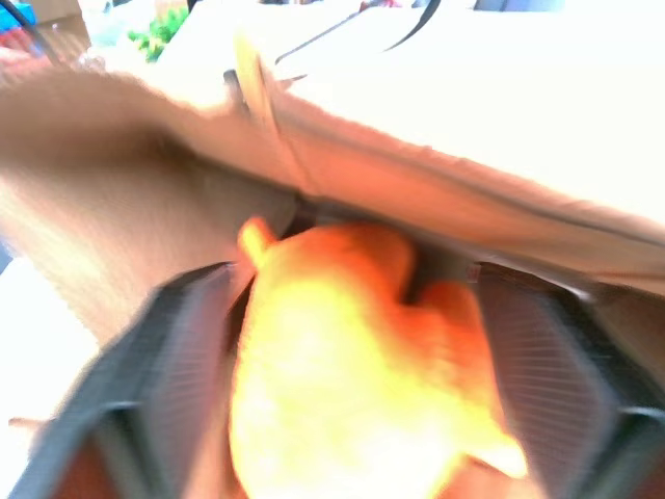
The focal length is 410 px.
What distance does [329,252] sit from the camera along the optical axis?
11.1 centimetres

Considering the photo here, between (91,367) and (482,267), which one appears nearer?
(91,367)

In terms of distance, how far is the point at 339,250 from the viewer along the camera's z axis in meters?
0.111

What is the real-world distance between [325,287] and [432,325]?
2.9 centimetres

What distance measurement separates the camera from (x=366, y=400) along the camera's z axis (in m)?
0.094

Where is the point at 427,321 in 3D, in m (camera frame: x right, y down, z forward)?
(0.026, 0.019, 0.106)

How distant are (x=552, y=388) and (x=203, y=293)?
67mm

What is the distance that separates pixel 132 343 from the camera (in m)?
0.065

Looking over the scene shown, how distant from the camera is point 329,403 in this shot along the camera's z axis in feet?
0.309

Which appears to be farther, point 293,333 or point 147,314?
point 293,333

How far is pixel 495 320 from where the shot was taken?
0.312 ft

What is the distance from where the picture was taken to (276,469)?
0.303ft

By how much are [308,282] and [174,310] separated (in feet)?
0.140

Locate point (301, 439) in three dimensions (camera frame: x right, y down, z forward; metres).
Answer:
(-0.006, 0.043, 0.093)

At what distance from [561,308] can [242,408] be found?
0.071 meters

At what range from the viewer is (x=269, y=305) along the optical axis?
0.110 m

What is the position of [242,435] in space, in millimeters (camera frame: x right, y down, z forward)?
(-20, 44, 96)

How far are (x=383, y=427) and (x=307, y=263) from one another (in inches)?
1.79

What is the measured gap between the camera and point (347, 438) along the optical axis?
9.3cm

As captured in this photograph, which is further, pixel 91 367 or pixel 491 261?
pixel 491 261
